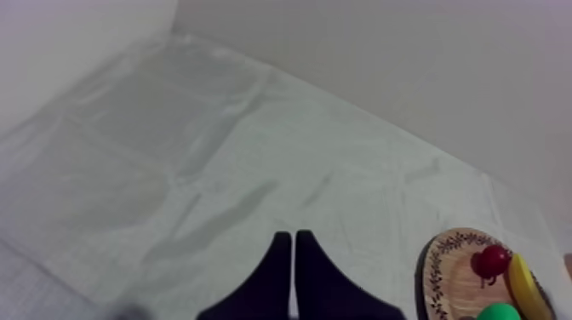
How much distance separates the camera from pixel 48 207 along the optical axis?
0.939ft

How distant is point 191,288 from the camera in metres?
0.280

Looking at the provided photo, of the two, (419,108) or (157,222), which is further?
(419,108)

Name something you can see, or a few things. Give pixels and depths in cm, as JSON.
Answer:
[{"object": "small red fruit", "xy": [491, 260], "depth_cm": 38.8}]

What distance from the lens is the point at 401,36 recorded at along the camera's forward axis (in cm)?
58.2

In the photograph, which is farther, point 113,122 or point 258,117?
point 258,117

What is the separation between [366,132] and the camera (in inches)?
23.71

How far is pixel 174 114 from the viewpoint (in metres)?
0.472

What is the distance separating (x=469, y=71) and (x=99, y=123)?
0.672m

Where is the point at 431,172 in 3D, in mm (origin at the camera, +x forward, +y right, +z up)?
(582, 277, -18)

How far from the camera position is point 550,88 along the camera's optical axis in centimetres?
54.4

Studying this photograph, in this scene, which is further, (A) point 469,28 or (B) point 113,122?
(A) point 469,28

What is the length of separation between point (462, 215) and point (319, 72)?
0.394 m

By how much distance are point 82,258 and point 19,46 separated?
11.71 inches

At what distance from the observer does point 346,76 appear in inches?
25.40

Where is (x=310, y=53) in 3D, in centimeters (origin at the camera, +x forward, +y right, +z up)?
(63.9, 4.9, 22.1)

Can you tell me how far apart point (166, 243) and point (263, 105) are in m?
0.316

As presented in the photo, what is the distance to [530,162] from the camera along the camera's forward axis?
63.7 cm
